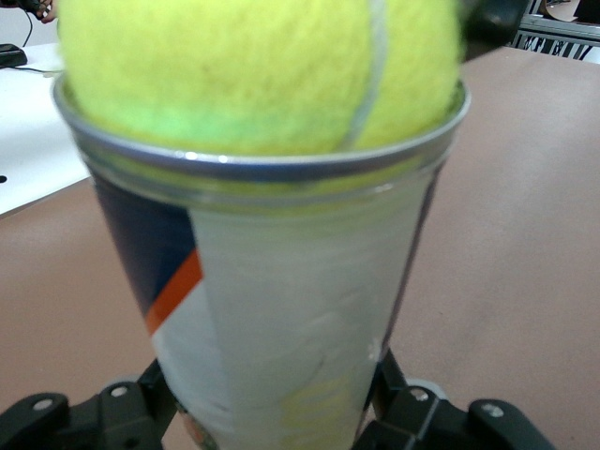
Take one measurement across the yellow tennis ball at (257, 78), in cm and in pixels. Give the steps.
True size ≈ 7.1 cm
Edge pixels: (67, 78), (457, 78)
Size in the image = 457 − 67 = 390 px
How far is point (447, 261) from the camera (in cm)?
33.7
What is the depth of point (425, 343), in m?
0.267
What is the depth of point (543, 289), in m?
0.314
